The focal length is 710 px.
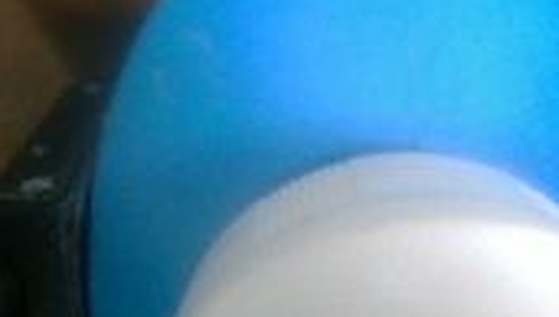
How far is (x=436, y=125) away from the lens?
0.234 feet

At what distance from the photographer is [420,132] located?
7.1cm

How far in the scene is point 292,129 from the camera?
0.234 feet

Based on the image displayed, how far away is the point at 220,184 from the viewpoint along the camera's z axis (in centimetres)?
7.3

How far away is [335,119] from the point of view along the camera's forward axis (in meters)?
0.071

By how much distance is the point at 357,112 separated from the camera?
0.233 feet
